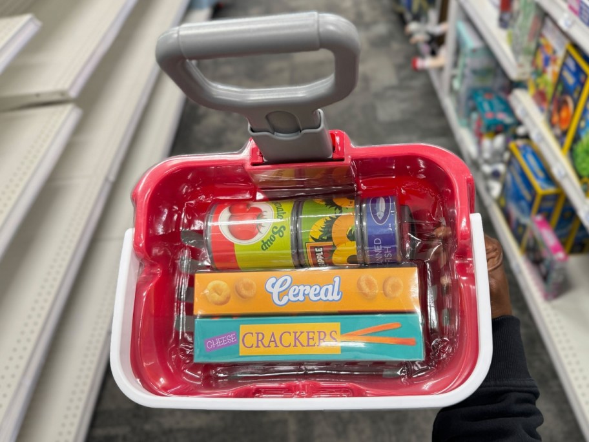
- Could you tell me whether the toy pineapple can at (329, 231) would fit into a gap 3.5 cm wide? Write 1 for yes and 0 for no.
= 0
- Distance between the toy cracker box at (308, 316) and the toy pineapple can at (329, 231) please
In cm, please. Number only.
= 6.8
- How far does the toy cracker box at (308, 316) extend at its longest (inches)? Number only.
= 6.8
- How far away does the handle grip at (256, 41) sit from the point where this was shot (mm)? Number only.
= 404
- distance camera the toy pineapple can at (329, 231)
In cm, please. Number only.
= 52.3
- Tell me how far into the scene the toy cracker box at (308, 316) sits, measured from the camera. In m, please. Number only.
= 0.516
